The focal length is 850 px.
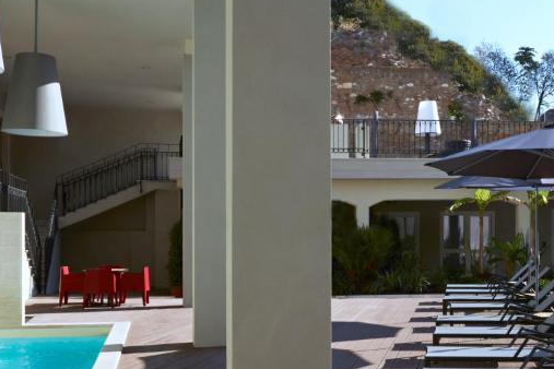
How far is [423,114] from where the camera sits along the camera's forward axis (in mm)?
24136

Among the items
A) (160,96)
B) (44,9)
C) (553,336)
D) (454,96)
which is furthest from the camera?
(454,96)

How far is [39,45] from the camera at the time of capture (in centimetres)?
1732

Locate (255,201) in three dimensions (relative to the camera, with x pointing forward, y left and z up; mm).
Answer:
(5281, 131, -106)

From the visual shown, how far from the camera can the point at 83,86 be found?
22637 mm

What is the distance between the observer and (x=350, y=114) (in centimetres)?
5419

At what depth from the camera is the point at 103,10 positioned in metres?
14.6

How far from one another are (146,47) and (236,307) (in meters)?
12.8

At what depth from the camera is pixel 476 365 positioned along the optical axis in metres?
7.54

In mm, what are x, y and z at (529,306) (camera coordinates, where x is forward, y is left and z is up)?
(10241, -3115, -1504)

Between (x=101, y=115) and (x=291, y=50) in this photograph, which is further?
(x=101, y=115)

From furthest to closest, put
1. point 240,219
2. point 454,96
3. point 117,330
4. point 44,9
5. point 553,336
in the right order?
point 454,96
point 44,9
point 117,330
point 553,336
point 240,219

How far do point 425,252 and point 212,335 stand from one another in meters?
15.3

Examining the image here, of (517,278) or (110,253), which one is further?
(110,253)

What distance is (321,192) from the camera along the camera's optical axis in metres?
5.29

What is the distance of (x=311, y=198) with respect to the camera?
17.3 feet

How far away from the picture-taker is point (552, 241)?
71.0 ft

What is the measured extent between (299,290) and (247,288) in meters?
0.32

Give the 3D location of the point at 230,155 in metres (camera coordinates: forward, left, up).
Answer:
(5.35, 0.29, 0.18)

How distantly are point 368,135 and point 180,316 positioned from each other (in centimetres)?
1024

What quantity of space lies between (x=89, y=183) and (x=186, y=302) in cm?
1133

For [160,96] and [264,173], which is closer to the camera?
[264,173]

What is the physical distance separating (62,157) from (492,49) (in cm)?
4144
